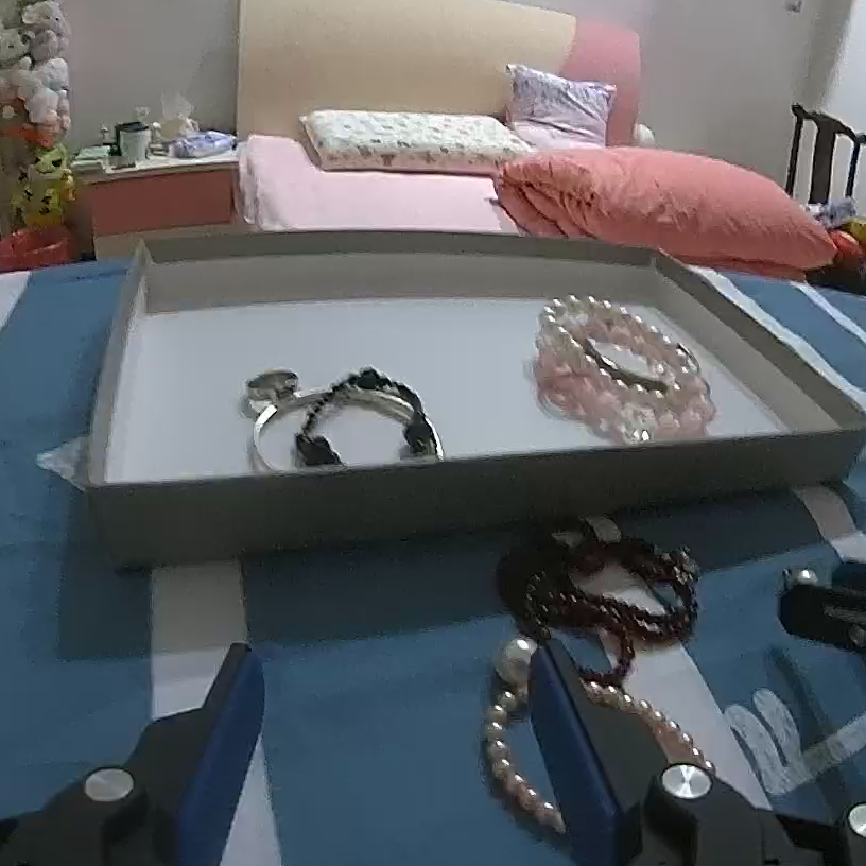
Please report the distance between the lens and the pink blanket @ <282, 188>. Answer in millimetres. Depth: 1483 mm.
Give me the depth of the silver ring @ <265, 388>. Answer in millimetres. 258 mm from the camera.
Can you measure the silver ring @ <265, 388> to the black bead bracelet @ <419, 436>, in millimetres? approx 67 mm
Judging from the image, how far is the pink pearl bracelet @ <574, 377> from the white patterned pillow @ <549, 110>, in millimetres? Roughly 2137 mm.
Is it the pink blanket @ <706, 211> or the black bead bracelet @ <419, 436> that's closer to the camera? The black bead bracelet, by the look of it.
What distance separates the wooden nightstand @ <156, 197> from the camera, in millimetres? About 1674 mm from the camera.
